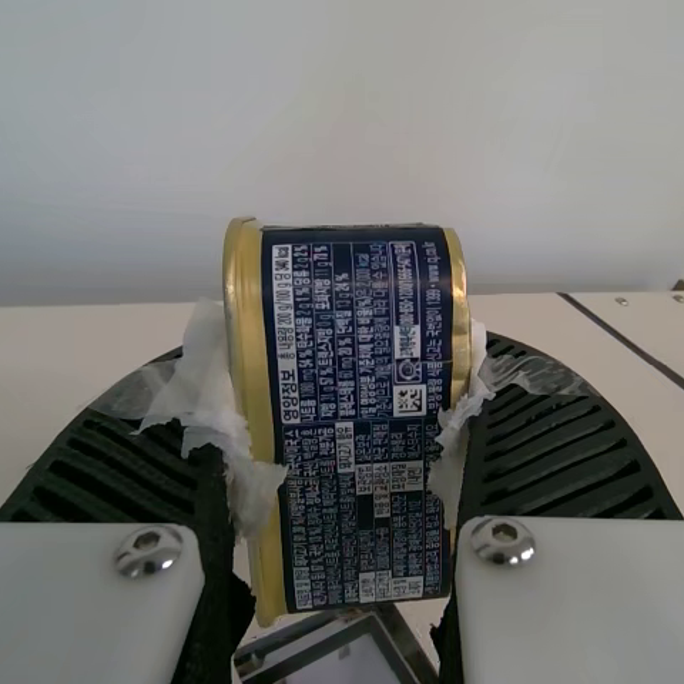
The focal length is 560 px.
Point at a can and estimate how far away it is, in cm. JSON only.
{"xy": [346, 317], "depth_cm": 10.3}
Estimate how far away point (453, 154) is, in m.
0.398
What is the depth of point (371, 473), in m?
0.110
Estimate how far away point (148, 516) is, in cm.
7.9
